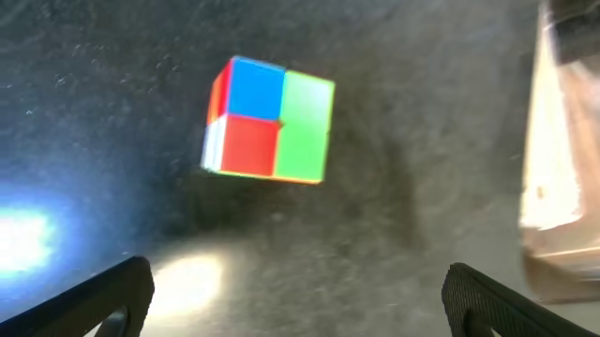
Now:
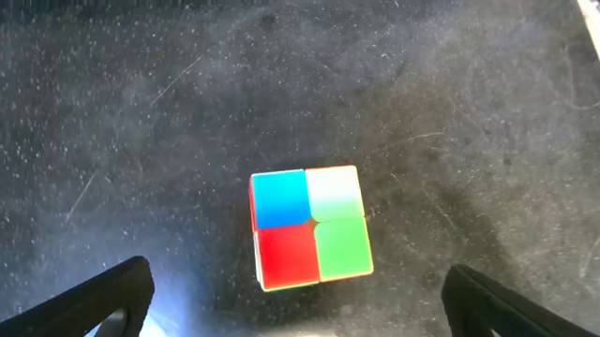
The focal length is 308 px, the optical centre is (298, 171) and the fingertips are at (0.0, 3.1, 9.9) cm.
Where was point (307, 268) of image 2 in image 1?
[263, 162]
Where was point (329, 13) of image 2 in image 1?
out of view
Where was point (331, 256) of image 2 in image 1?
[288, 158]
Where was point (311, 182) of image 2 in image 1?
[288, 85]
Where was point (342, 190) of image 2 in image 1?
[315, 102]
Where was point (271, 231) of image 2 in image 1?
[239, 119]
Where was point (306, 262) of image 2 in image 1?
[263, 157]
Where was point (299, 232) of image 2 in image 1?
[265, 128]
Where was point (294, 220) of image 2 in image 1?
[264, 115]
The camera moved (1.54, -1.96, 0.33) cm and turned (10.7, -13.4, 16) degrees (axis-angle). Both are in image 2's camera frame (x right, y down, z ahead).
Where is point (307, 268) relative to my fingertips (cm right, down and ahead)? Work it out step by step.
Match in image 1: (263, 162)
Lens distortion: small
With the camera's turn undone = (263, 162) rotated by (-10.7, 13.4, -16) degrees = (342, 219)
Parallax in y = 219 - 268 = -49 px
Pixels from centre = 219 - 171 = 48 px
Depth = (focal length * move down - pixels from centre * move ahead) / parallax = (308 * (-1.96) - 48 * 0.33) / (-49) = (-603.68 - 15.84) / (-49) = -619.52 / (-49) = 12.6 cm
Right of the camera = (x - centre x) * depth / focal length = (307 - 298) * 12.6 / 308 = 0.4 cm
Down from the camera = (y - centre y) * depth / focal length = (268 - 171) * 12.6 / 308 = 4.0 cm
Offset = (right, down, depth) - fingertips = (0.4, 4.0, 12.6) - (0.0, 3.1, 9.9) = (0.4, 0.9, 2.7) cm
Would the fingertips close on that exact spot? no
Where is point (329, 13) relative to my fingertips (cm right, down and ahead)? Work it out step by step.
Match in image 1: out of view, so can't triangulate
Depth by eye ≈ 22.2 cm
Right of the camera = (x - centre x) * depth / focal length = (329 - 298) * 22.2 / 308 = 2.2 cm
Down from the camera = (y - centre y) * depth / focal length = (13 - 171) * 22.2 / 308 = -11.4 cm
Offset = (right, down, depth) - fingertips = (2.2, -11.4, 22.2) - (0.0, 3.1, 9.9) = (2.2, -14.5, 12.3) cm
Would the fingertips close on that exact spot? no
